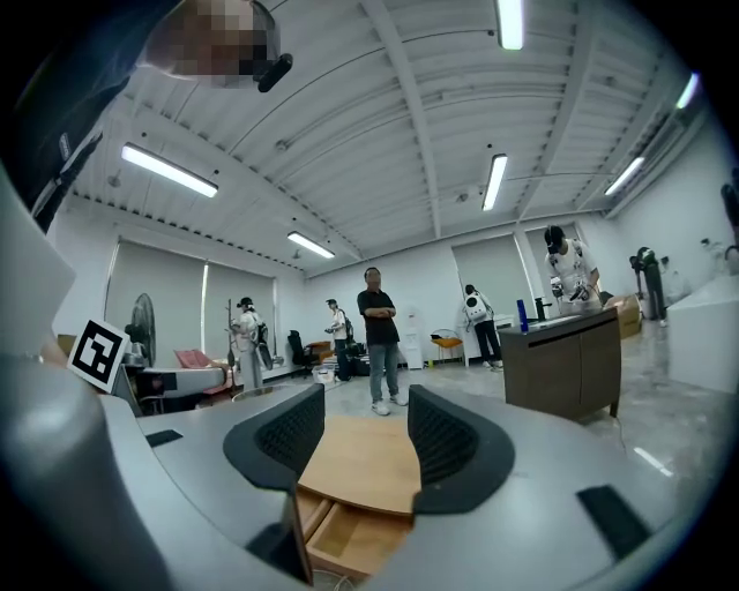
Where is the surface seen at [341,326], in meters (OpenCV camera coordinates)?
(-0.478, 0.431, 3.154)

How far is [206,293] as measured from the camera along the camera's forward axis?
8.286ft

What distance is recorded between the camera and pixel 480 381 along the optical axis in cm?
191.3

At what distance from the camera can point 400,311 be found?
375.3 cm

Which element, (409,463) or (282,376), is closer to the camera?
(409,463)

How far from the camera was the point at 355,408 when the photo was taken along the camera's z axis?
72.96 inches

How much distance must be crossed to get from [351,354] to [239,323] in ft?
6.983

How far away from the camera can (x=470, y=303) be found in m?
2.584

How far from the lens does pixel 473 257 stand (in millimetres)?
3358

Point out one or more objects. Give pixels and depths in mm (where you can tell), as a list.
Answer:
- open drawer [343, 538]
- tabletop [360, 462]: 451 mm

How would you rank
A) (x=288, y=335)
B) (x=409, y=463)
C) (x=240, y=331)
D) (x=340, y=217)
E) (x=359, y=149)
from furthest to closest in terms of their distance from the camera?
(x=288, y=335) > (x=340, y=217) > (x=240, y=331) > (x=359, y=149) > (x=409, y=463)

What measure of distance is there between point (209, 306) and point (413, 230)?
4256 mm

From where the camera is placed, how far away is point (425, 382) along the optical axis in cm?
236.8

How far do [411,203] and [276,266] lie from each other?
3.310 meters

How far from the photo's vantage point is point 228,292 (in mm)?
2930

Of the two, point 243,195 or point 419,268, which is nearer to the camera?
point 243,195

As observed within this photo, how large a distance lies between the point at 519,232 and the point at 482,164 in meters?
2.176

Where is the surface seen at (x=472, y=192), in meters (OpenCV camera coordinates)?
(1.723, -1.807, 2.322)
